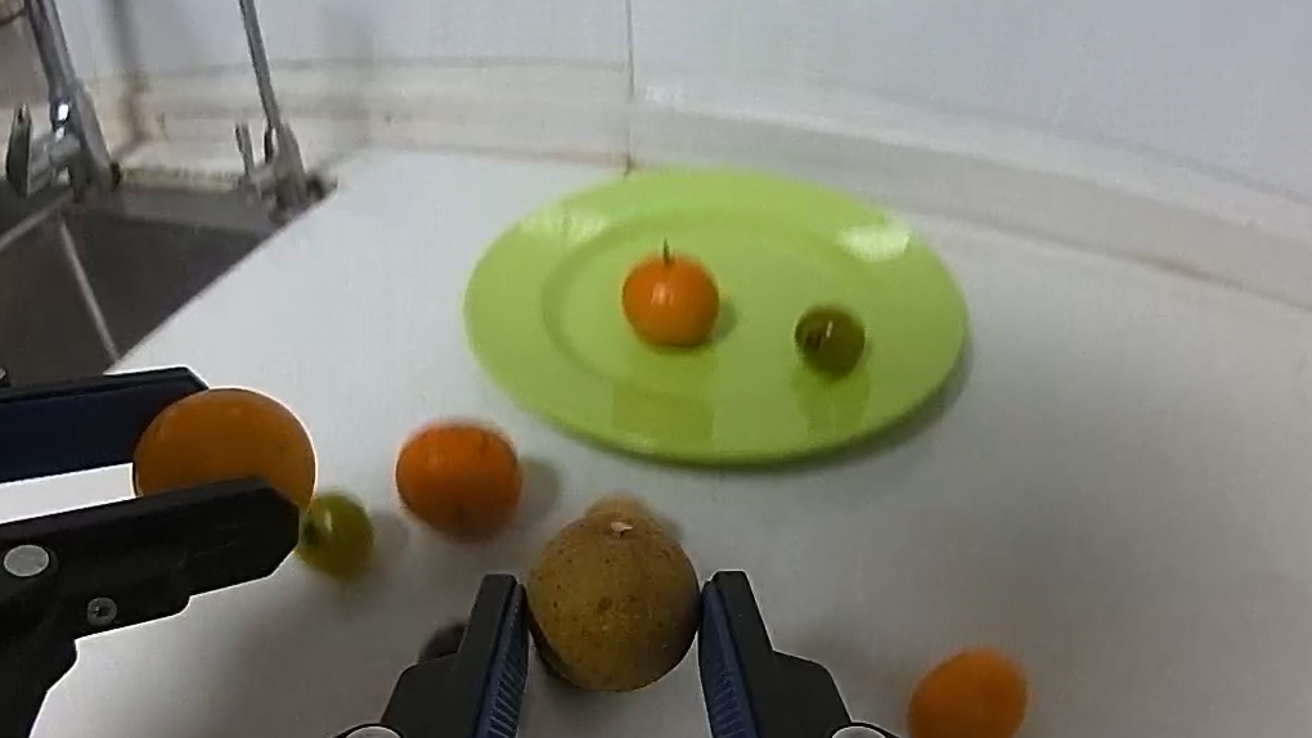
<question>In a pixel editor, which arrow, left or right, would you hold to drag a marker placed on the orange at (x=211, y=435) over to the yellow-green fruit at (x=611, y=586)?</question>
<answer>right</answer>
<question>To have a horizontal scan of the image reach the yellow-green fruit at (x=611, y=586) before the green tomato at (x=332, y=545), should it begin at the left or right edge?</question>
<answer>right</answer>
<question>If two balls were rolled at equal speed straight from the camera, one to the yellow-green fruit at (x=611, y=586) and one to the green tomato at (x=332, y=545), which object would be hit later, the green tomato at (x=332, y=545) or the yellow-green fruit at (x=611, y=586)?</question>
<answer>the green tomato</answer>
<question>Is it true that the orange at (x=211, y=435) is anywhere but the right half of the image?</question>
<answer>yes</answer>
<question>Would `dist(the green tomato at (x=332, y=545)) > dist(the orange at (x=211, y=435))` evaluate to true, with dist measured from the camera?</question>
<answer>yes</answer>
